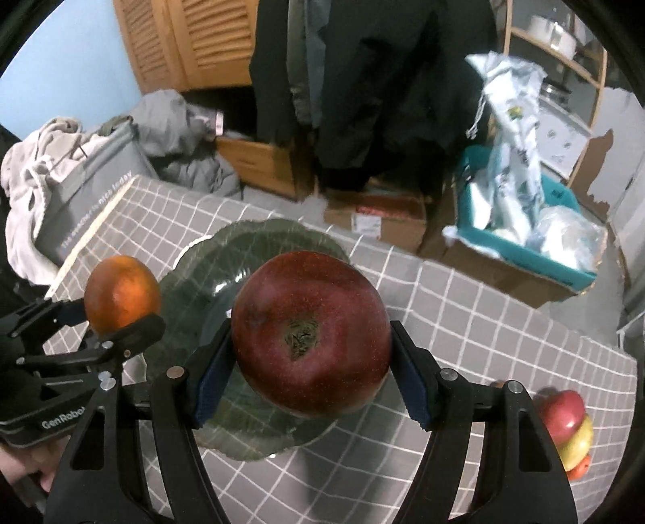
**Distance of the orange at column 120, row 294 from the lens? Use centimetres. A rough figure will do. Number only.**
12

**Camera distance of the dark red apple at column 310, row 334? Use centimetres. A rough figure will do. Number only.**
7

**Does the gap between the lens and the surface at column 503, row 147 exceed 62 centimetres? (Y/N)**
N

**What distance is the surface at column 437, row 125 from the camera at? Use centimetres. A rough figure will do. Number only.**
39

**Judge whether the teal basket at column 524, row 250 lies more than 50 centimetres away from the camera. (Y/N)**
N

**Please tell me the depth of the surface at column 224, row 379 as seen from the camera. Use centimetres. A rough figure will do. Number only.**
8

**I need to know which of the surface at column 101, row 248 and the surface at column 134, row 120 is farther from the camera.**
surface at column 134, row 120

